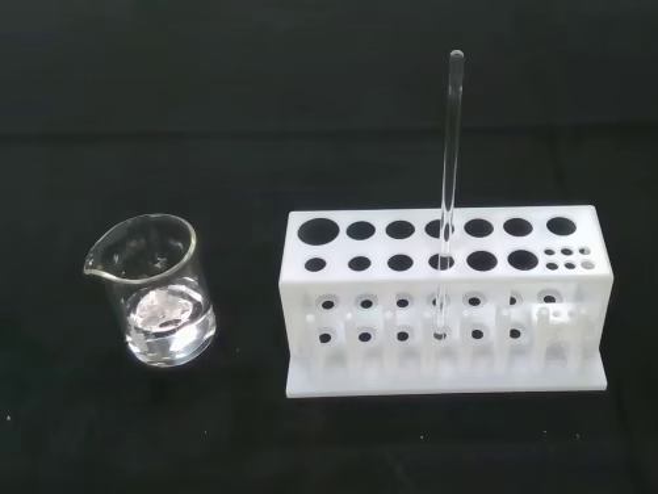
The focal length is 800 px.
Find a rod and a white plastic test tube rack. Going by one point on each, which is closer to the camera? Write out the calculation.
Rod: pixel (456, 59), depth: about 46.4 cm
White plastic test tube rack: pixel (529, 277), depth: about 54.6 cm
Depths: 46.4 < 54.6
Answer: rod
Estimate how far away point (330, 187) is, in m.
0.744
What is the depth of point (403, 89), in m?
0.861
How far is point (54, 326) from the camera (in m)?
0.625
